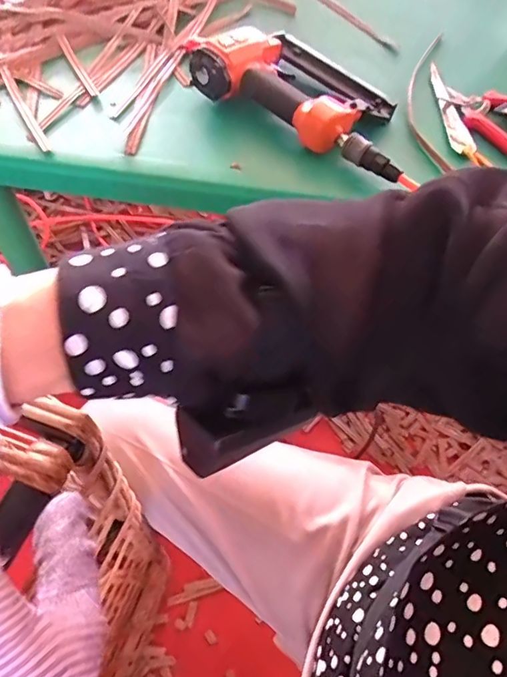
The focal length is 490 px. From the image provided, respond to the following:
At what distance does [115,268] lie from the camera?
176 millimetres

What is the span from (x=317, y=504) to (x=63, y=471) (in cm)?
25.1

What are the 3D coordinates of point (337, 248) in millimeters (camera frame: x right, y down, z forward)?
(35, -37, 201)

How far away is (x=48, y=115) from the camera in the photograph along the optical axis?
23.06 inches

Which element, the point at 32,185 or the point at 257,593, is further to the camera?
the point at 32,185

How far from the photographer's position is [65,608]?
176mm

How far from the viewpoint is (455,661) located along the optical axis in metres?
0.19

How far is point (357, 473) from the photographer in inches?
18.12

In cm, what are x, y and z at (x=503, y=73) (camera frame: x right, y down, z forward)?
(37.4, -39.7, 72.9)

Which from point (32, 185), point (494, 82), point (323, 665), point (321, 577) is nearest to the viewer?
point (323, 665)

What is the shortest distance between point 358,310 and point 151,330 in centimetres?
8.8

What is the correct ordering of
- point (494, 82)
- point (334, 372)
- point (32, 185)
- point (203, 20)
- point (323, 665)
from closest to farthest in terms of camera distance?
point (334, 372) < point (323, 665) < point (32, 185) < point (203, 20) < point (494, 82)

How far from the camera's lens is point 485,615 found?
0.622ft

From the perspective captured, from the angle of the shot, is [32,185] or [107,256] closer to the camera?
[107,256]

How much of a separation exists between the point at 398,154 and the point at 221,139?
8.65 inches

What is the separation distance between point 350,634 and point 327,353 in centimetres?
21.9

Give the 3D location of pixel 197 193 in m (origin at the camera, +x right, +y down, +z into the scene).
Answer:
(-0.065, -0.167, 0.565)

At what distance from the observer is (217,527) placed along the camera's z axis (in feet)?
1.34

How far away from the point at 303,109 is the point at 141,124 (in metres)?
0.19

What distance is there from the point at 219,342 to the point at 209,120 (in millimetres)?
507

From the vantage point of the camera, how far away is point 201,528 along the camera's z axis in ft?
1.36

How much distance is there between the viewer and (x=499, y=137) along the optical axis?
0.58m

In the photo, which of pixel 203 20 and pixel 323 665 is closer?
pixel 323 665
